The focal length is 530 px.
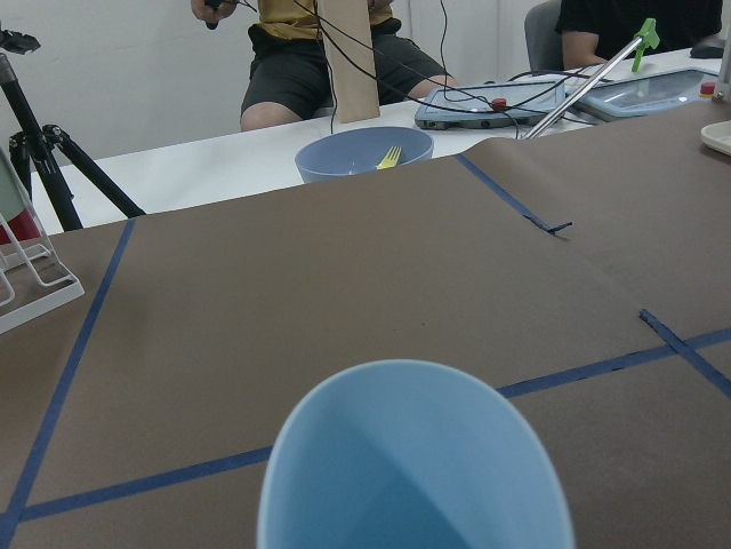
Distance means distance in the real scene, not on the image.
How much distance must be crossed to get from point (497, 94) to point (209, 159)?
2.024ft

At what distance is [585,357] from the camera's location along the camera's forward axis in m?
0.34

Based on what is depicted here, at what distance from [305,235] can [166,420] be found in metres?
0.24

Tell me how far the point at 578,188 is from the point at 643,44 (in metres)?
0.89

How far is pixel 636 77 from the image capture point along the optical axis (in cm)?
116.7

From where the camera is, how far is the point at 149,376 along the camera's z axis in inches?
14.77

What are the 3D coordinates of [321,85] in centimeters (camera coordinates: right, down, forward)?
(-11.8, -51.0, 141.0)

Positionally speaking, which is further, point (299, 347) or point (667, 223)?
point (667, 223)

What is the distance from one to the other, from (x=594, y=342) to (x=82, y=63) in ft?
7.75

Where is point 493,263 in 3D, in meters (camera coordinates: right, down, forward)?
(0.106, -0.012, 0.441)

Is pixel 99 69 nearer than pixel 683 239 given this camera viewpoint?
No

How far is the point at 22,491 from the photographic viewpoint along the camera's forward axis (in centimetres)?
30.2

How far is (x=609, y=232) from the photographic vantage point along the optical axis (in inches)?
18.10

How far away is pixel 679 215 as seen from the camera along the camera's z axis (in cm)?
46.8

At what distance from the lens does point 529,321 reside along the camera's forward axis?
37.3 centimetres

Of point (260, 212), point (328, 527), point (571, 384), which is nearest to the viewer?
point (328, 527)

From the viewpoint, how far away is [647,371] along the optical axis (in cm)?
31.9

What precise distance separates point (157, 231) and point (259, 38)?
114.4cm

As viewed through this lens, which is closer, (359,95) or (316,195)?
(316,195)

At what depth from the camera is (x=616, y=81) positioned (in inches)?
44.05

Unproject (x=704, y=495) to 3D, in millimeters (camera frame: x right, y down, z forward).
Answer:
(159, 103, 248)

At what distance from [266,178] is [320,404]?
831mm

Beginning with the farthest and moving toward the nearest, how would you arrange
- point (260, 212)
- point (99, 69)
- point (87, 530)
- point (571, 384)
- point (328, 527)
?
point (99, 69)
point (260, 212)
point (571, 384)
point (87, 530)
point (328, 527)
